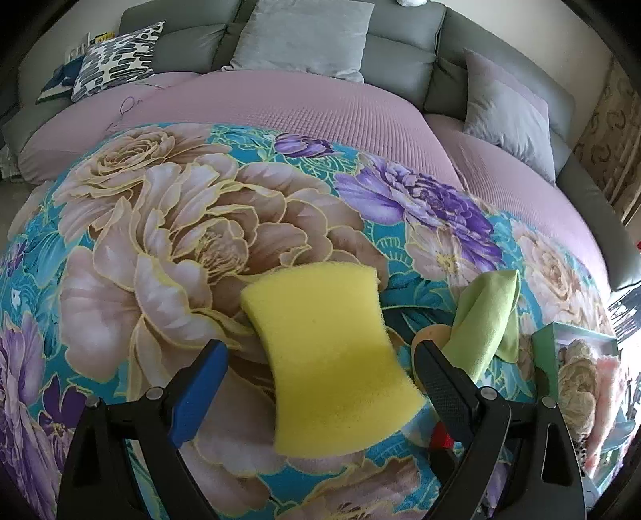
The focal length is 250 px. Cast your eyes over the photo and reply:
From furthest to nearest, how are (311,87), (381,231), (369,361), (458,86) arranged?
(458,86) → (311,87) → (381,231) → (369,361)

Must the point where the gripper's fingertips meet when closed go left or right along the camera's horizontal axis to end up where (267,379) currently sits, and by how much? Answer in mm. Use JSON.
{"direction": "left", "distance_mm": 29}

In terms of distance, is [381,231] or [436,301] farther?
[381,231]

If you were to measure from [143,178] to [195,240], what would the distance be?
0.378ft

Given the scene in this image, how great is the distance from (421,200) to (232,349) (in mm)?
236

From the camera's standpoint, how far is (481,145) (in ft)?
1.548

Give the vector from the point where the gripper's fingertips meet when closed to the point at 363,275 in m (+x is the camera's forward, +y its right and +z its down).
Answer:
(0.006, 0.025, -0.035)

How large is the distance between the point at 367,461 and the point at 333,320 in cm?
8.7

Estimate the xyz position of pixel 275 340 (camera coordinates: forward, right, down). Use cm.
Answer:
(11.0, -2.1, 3.0)

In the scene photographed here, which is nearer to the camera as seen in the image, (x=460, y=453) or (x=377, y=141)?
(x=460, y=453)

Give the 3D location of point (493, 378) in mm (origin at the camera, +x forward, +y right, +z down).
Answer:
(147, 138, 82)

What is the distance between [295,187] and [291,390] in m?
0.176

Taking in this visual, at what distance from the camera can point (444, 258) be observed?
0.203 m

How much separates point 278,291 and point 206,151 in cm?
20.8

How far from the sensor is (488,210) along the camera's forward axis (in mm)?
278

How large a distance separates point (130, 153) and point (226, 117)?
156 mm

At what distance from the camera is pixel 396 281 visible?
0.590 feet

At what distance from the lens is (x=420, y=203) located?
24.3 centimetres

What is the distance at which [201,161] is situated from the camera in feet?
0.701

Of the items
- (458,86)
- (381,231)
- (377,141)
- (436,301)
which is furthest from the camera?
(458,86)

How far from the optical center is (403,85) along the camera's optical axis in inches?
23.89

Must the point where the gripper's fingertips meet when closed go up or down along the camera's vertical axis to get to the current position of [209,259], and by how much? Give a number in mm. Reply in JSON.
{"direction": "up", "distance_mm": 46}

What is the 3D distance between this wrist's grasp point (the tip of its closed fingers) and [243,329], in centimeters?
4.5

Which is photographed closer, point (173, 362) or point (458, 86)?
point (173, 362)

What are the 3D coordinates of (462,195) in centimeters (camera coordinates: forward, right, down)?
(27.9, 19.2, -10.8)

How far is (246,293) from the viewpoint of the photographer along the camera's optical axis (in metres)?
0.120

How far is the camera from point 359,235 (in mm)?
198
